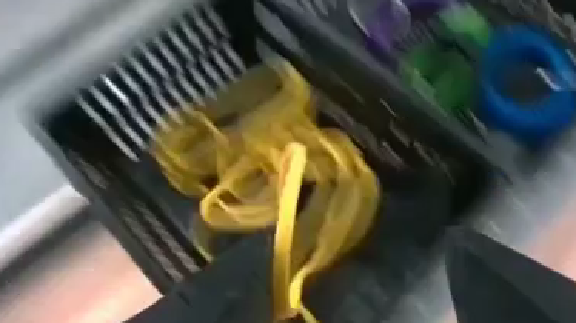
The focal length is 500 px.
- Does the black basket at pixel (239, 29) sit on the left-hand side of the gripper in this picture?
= Yes.
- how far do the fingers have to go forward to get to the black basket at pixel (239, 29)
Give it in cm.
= 14.9
